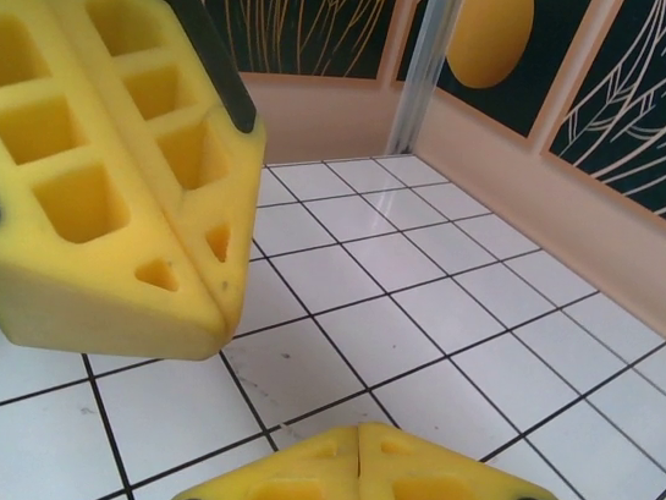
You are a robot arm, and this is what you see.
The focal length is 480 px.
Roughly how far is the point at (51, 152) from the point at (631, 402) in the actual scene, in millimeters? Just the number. 553
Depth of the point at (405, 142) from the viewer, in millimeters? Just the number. 939
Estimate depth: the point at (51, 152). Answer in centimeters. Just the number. 7.7
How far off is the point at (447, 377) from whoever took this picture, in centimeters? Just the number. 45.1
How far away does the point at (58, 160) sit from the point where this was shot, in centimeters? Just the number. 7.1
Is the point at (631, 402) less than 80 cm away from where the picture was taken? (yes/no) yes
